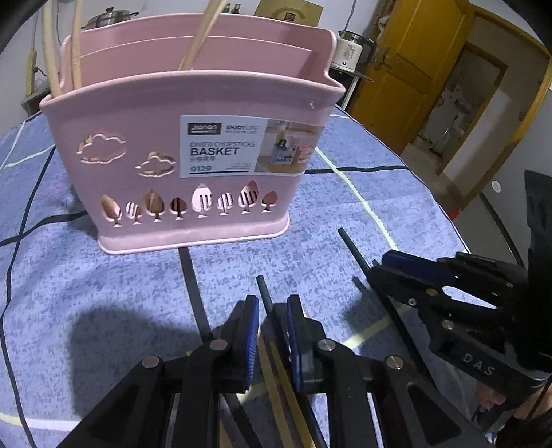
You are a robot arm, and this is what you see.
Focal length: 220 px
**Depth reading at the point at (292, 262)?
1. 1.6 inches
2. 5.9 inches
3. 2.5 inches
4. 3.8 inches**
2.

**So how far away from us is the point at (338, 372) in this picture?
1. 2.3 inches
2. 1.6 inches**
1.

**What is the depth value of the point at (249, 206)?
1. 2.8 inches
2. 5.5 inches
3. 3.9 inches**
2.

